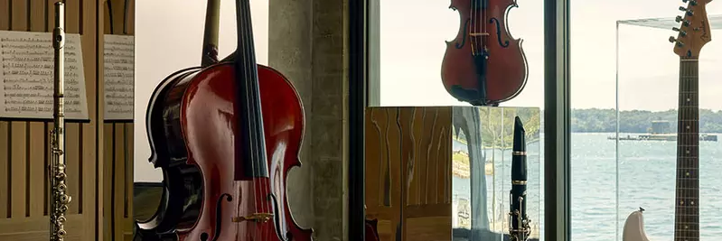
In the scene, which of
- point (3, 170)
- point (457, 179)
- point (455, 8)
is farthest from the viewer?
point (3, 170)

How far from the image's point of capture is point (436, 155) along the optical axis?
3612 mm

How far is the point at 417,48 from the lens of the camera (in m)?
6.65

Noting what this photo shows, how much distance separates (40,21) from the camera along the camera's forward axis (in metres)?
6.00

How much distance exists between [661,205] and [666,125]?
0.95 ft

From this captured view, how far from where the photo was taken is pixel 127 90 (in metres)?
4.25

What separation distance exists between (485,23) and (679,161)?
42.2 inches

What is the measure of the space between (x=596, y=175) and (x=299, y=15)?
2.35 meters

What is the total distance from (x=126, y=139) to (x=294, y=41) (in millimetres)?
2987

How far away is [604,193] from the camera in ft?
18.8

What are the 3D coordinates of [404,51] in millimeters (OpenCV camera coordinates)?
(279, -439, 6711)

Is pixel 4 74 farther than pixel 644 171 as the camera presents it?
Yes

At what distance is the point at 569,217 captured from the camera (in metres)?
5.88

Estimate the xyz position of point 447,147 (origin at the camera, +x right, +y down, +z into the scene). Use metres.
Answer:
(0.30, 0.09, 3.60)

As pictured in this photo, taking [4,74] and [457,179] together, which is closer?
[457,179]

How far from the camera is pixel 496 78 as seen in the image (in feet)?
14.2

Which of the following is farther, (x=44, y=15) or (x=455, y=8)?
(x=44, y=15)

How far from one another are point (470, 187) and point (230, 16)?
1.15 m

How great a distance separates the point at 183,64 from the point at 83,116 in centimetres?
102

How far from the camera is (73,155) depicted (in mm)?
6173

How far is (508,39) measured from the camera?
4.34 meters

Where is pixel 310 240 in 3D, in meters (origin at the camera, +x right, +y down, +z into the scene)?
(-0.18, 0.43, 3.73)

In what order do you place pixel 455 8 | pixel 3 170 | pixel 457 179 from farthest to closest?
1. pixel 3 170
2. pixel 455 8
3. pixel 457 179
